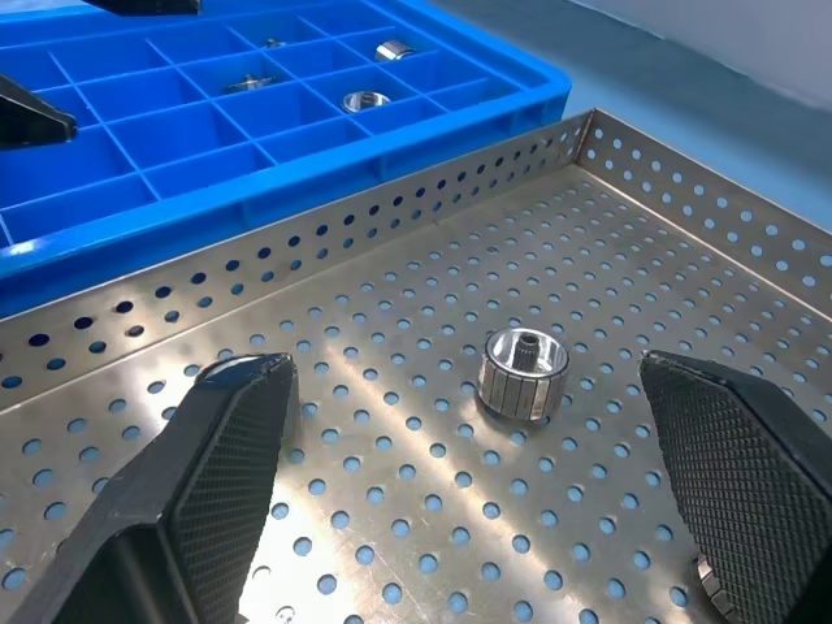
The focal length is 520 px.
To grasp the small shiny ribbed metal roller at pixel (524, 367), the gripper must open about 34 mm.
